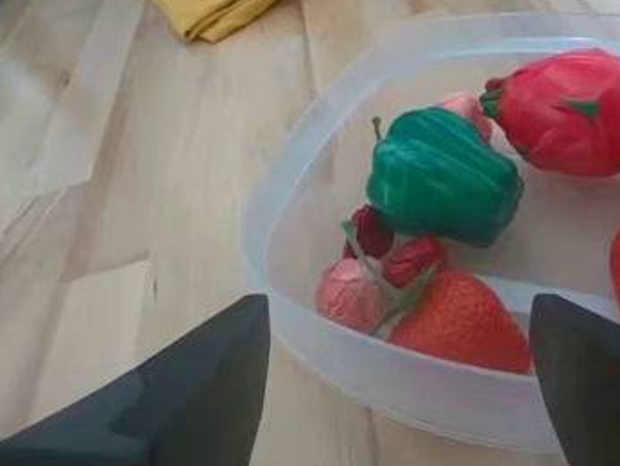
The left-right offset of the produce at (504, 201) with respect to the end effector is 4 cm to the right.
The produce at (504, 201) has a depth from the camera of 20 cm.
